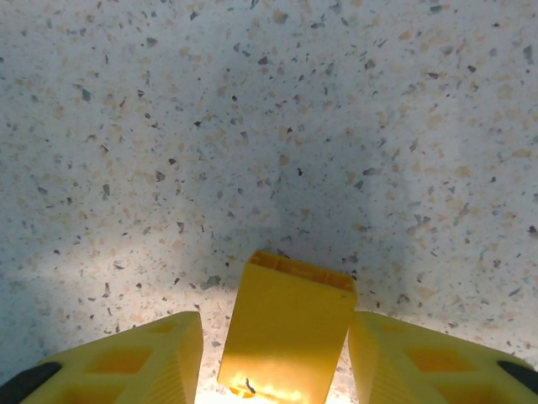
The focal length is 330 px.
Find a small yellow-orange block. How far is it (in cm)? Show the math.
Location: (287, 315)
Edges: (231, 319), (341, 346)
Span in the image = √((341 - 231)² + (346 - 319)²) = 113 px
True span ≈ 3.1 cm
Distance from the camera = focal length × true span / span in the image = 330 × 3.1 / 113 = 9.1 cm
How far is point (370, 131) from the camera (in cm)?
9.6
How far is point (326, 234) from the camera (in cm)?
10.1
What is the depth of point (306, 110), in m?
0.098
